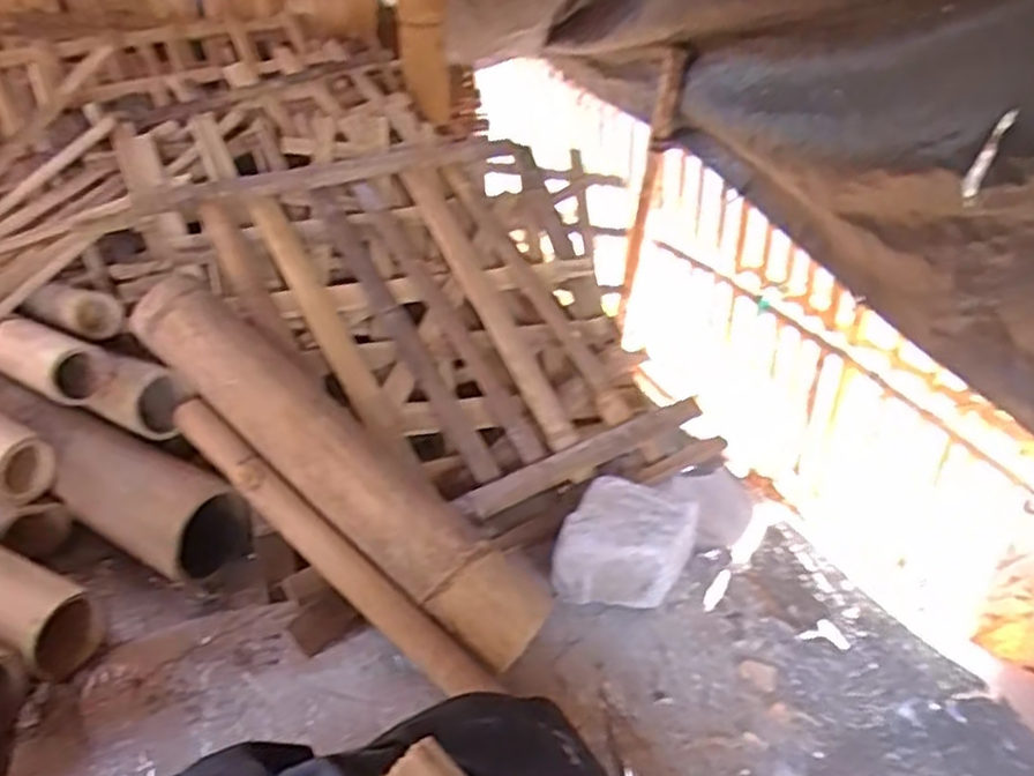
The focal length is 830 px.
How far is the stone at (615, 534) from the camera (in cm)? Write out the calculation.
Edge pixels: (556, 542), (695, 542)
Physical size: about 14.8 cm
Size in pixels = 695 - 556 = 139 px
Distance from the camera = focal length * physical size / size in pixels = 830 * 14.8 / 139 = 88.4 cm
